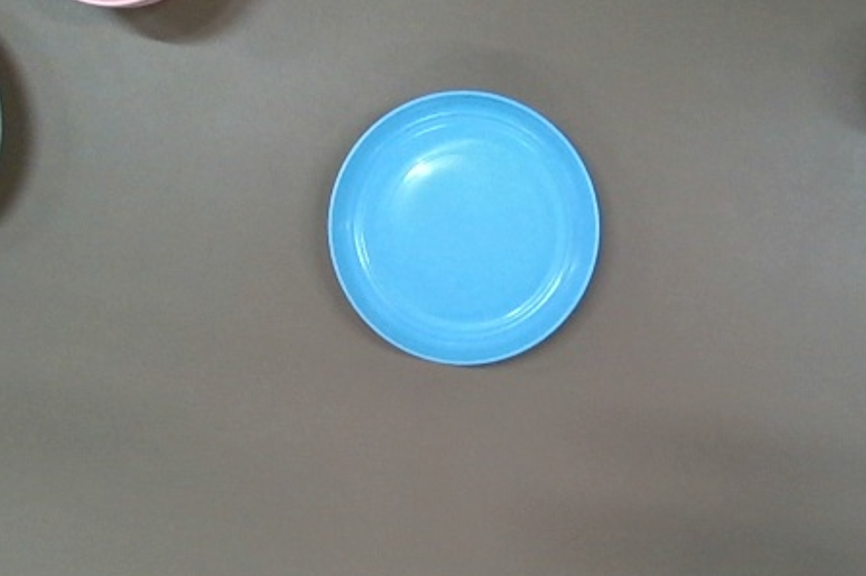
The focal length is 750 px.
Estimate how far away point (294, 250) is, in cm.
57.2
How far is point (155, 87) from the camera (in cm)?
54.9
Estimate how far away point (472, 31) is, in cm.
54.4
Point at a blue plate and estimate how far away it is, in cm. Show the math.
Location: (464, 219)
Endpoints: (463, 91), (463, 364)
Size in pixels = 364 - 91 = 273 px
Physical size ≈ 20.0 cm
Distance from the camera = focal length · physical size / size in pixels = 750 · 20.0 / 273 = 54.9 cm
